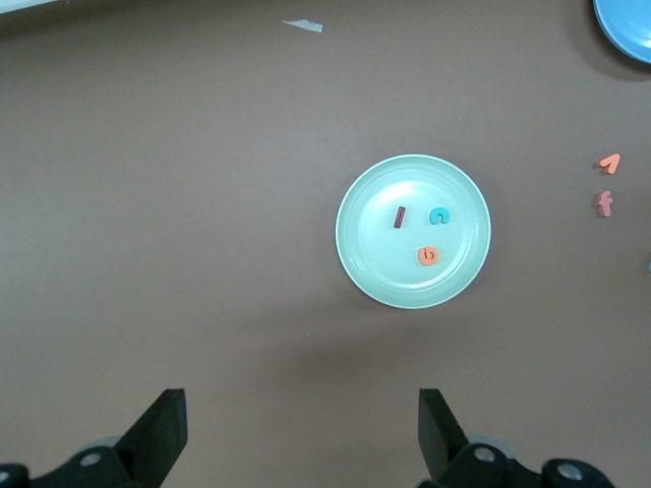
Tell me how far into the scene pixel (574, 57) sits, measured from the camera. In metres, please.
Roughly 0.502 metres from the viewpoint.

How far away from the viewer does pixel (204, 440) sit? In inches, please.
Estimated at 21.9 inches.

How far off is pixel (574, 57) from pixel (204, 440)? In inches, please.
The distance is about 28.2 inches.

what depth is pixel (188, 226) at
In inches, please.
It's about 21.0 inches away.

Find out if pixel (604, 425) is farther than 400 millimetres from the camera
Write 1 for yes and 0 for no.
1

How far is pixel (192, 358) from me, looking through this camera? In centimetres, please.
Looks like 54.8 centimetres.

